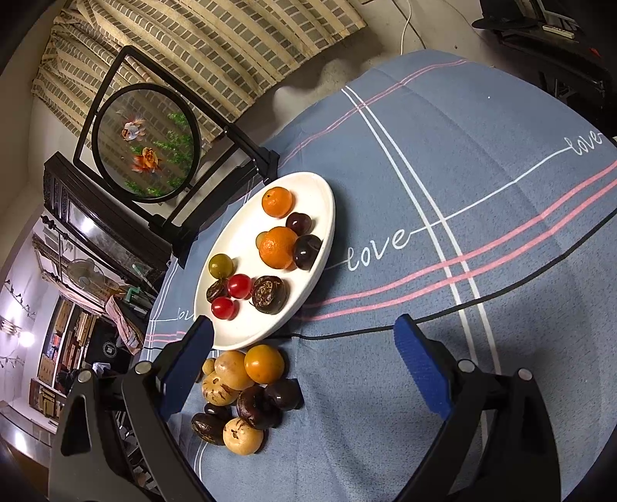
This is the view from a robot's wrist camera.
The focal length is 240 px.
The white oval plate at (231, 332) appears at a camera distance of 27 cm.
The point at (494, 275) has a depth from the camera of 12 cm.
In this image, the depth of the round goldfish panel at (149, 141) is roughly 39 cm.
Between the point at (375, 371) and the point at (241, 264), the one more in the foreground is the point at (375, 371).
Seen from the camera, the point at (210, 127) lies at a depth of 85 cm.
